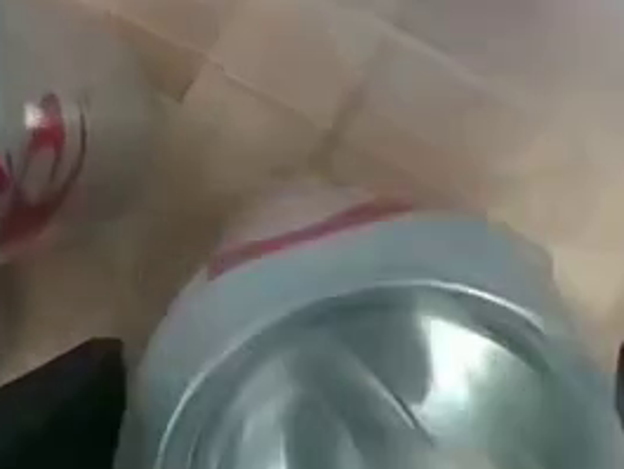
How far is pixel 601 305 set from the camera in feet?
0.684

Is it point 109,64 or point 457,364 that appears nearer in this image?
point 457,364

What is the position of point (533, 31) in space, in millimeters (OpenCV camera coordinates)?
(59, -54, 202)

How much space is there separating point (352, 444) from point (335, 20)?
133mm

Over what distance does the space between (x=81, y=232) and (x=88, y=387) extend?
0.401 ft

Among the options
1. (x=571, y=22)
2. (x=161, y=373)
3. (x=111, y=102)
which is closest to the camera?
(x=161, y=373)

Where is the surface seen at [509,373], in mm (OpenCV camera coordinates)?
(26, 18, 101)

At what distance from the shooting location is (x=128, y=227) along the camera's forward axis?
0.676 feet

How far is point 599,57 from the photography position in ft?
0.667

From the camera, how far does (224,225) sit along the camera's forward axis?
0.675ft

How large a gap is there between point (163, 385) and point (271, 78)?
0.122m

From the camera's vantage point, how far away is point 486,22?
0.202m

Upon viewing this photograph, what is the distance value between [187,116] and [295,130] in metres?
0.029

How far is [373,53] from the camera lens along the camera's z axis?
0.664 feet

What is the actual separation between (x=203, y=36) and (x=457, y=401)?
135mm

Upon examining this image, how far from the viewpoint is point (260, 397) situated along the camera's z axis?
3.83 inches

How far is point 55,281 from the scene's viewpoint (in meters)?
0.207

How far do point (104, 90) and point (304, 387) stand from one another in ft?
0.287

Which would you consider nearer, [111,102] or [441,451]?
[441,451]

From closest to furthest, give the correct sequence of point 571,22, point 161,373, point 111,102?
point 161,373, point 111,102, point 571,22

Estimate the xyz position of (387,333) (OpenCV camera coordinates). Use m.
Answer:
(0.010, 0.013, 0.099)

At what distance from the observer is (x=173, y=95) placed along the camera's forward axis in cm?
20.3

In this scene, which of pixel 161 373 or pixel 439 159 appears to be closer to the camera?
pixel 161 373
